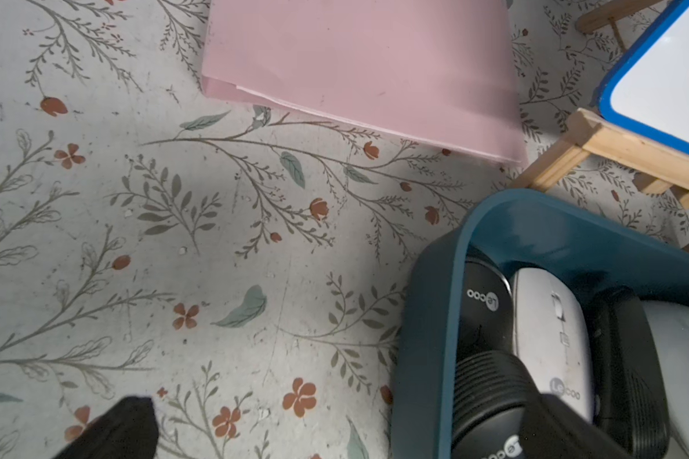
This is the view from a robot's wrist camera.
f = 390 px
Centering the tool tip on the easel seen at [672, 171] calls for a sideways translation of nineteen centimetres to the right.
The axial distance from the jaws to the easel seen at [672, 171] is thirteen centimetres.
